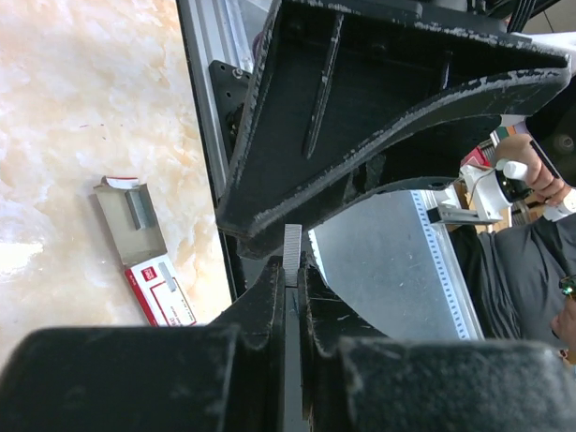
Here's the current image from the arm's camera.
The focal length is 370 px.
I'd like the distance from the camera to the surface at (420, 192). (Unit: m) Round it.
around 0.79 m
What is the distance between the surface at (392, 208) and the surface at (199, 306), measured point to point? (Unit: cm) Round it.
around 44 cm
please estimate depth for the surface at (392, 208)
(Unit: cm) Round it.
around 67 cm
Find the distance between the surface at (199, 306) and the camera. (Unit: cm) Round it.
around 33 cm
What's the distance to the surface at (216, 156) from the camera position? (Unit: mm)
around 410 mm
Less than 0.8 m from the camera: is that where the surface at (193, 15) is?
yes
